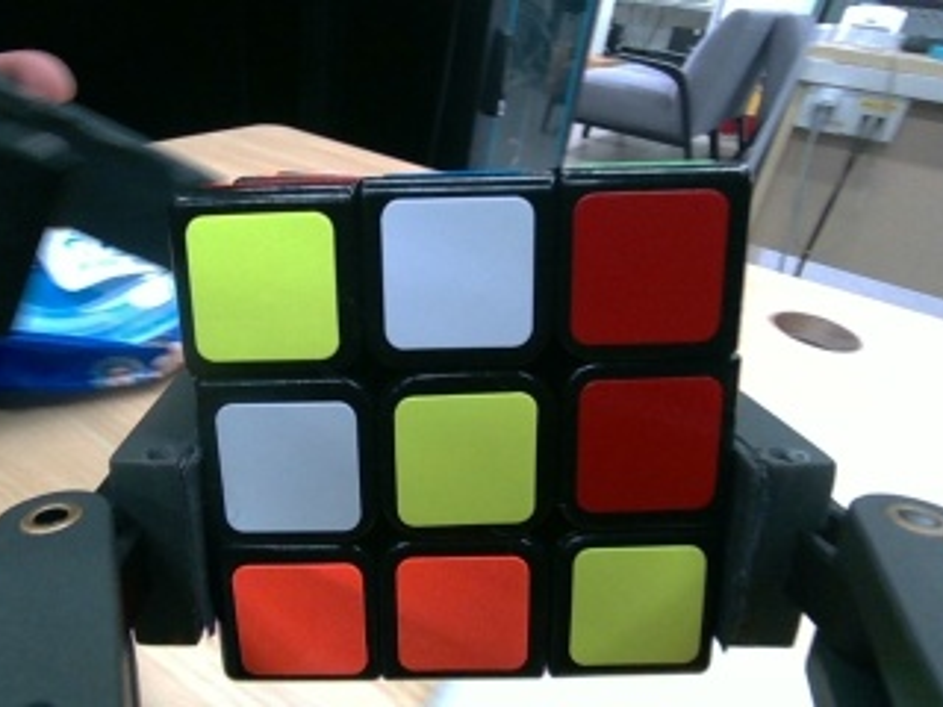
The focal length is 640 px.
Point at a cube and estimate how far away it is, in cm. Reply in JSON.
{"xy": [458, 443], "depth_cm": 6.7}
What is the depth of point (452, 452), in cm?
6.7
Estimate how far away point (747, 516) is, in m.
0.067
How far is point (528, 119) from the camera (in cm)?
176.3
